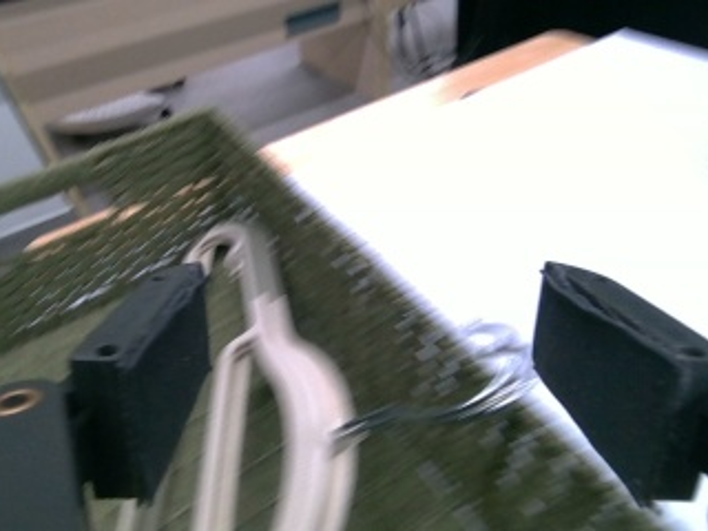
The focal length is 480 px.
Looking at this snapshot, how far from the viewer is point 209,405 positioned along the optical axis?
0.967 feet

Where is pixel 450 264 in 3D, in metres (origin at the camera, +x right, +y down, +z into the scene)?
(0.073, -0.001, 0.376)

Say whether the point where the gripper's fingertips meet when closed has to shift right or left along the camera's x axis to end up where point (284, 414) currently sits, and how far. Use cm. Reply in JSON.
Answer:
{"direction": "left", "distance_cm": 4.4}

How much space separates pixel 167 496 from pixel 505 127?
18.17 inches

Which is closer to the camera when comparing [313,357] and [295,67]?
[313,357]

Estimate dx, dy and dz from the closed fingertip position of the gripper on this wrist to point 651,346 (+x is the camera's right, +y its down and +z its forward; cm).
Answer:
(4.2, 0.4, -4.0)

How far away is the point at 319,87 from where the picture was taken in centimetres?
197.8

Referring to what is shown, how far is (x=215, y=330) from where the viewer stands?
13.04 inches

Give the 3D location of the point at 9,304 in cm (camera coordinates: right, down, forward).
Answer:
(-23.5, 2.7, 31.1)

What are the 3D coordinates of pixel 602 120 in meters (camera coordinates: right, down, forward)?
(0.260, -0.152, 0.519)

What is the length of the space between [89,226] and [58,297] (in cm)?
5.9

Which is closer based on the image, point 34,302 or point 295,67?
point 34,302

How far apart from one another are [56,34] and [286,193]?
48.71 inches

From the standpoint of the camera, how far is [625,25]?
1.100 m

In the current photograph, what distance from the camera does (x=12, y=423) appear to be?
58mm

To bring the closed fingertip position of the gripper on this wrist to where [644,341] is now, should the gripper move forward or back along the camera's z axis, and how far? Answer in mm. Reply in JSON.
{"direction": "back", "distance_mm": 39}

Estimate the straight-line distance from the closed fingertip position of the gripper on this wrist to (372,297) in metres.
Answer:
0.114

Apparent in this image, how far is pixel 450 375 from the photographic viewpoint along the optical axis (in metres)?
0.197

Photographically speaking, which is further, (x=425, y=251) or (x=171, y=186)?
(x=425, y=251)

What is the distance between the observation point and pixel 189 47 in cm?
136.0

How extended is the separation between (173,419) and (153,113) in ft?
6.342

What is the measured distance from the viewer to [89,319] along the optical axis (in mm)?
340

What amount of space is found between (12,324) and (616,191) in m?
0.493

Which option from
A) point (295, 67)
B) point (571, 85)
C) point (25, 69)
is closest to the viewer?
point (571, 85)

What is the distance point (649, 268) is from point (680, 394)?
0.343 metres

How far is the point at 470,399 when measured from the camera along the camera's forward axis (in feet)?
0.624

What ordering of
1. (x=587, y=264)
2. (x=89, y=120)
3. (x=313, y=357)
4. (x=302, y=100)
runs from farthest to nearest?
(x=302, y=100), (x=89, y=120), (x=587, y=264), (x=313, y=357)
